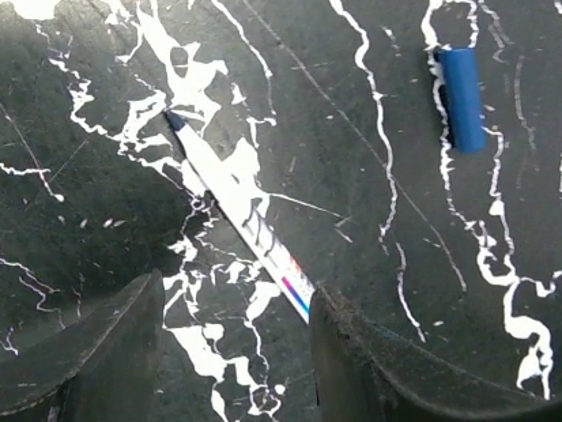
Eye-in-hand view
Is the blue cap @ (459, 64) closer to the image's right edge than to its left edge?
yes
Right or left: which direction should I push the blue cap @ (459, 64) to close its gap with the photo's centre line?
left
